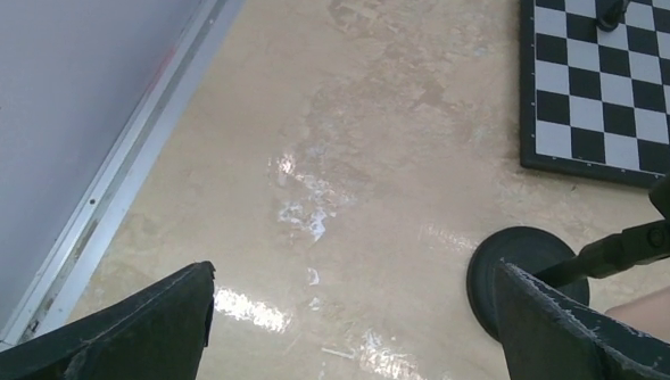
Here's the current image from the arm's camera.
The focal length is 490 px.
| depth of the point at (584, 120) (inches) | 18 |
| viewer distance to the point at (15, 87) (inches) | 14 |
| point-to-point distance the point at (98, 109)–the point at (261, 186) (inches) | 6 |
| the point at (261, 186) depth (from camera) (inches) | 17 |
